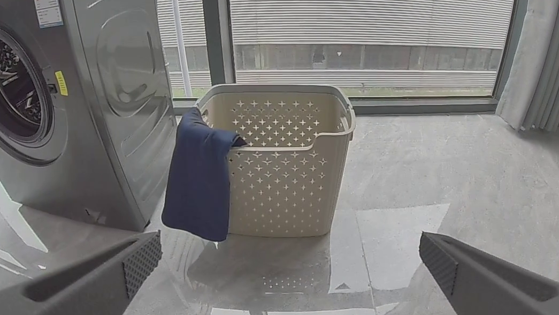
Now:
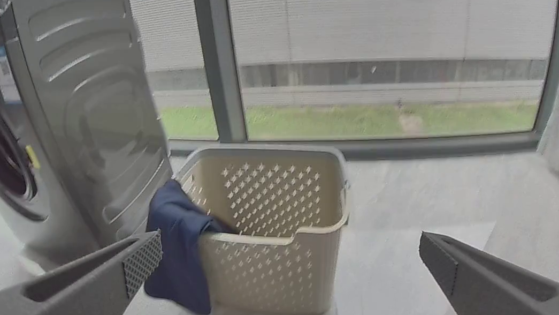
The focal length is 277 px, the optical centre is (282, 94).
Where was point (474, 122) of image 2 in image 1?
[440, 86]
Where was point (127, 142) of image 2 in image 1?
[142, 82]
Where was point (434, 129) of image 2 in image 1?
[405, 91]
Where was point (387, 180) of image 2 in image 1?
[366, 131]
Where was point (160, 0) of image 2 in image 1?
out of view
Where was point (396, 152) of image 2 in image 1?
[373, 110]
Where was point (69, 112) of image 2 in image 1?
[99, 42]
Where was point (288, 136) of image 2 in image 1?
hidden
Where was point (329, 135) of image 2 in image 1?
hidden
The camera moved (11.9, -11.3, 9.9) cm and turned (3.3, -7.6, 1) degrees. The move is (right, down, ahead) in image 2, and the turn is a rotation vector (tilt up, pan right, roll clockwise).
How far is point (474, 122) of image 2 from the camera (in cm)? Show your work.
In image 1: (440, 86)
Lens distortion: too large to triangulate
Estimated depth ~ 112.8 cm
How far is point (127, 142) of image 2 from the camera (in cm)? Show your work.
In image 1: (142, 82)
Lens distortion: too large to triangulate
Estimated depth ~ 67.6 cm
